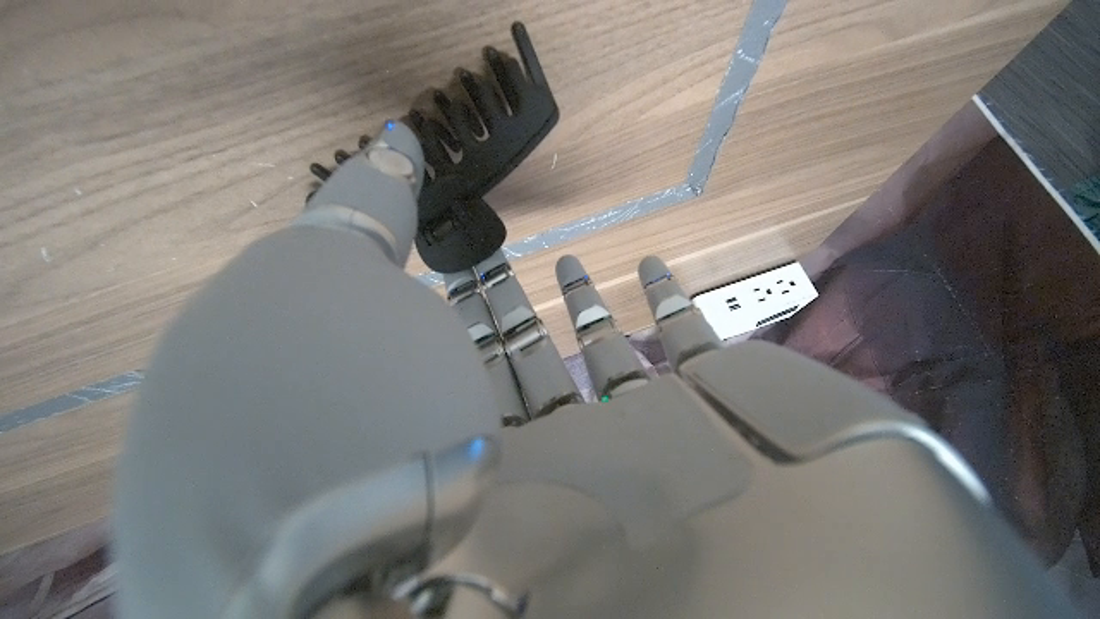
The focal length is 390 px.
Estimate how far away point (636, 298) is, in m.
0.407
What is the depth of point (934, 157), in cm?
48.9
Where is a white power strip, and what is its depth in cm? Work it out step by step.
Position in the image: (762, 300)
Edges: (748, 277), (765, 326)
Size in pixels = √((765 − 748)² + (326 − 277)²) = 52 px
Physical size ≈ 6.0 cm
Distance = focal length × physical size / size in pixels = 390 × 6.0 / 52 = 45.0 cm
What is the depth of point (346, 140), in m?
0.157
